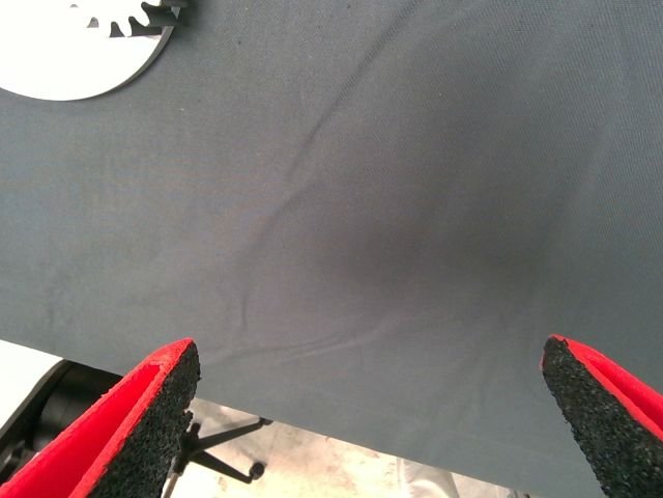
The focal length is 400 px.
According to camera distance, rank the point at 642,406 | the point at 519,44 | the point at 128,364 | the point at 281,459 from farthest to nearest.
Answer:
the point at 281,459 → the point at 128,364 → the point at 519,44 → the point at 642,406

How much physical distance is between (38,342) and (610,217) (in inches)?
13.79

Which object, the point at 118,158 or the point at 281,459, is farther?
the point at 281,459

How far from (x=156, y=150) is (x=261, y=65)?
0.07 meters

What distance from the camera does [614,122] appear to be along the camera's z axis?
175mm

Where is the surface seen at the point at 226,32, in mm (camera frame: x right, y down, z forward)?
(-45, -95, 168)

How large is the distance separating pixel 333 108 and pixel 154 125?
0.281 feet

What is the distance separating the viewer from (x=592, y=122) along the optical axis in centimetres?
17.6

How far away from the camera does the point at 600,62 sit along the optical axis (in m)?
0.17

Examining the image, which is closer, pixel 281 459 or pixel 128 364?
pixel 128 364

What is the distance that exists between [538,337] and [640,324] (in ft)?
0.18

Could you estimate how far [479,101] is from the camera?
175mm

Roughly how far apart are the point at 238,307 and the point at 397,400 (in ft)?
0.41

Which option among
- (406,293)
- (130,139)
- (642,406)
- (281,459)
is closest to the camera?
(642,406)

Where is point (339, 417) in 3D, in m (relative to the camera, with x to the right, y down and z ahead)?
(0.004, 0.113, 0.281)

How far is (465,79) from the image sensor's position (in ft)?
0.56

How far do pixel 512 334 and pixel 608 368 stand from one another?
0.16 meters

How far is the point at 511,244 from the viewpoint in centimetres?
20.8

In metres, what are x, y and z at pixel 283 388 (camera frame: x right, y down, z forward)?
(-0.034, 0.089, 0.271)

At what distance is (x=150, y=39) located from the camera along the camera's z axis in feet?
0.54

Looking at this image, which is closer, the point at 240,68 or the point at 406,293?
the point at 240,68

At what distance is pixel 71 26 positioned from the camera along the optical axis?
0.543ft

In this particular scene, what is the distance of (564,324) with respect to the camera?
230 mm
